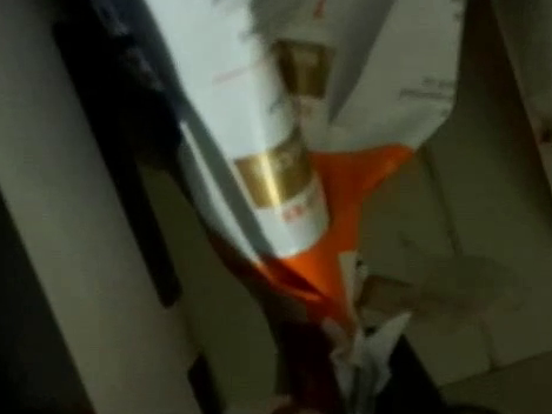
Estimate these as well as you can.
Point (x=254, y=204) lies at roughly 5.3 inches from the camera.
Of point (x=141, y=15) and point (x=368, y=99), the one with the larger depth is point (x=368, y=99).
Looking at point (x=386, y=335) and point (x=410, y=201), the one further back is point (x=410, y=201).
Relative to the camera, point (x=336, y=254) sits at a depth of 5.7 inches.
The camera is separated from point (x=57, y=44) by 6.4 inches.
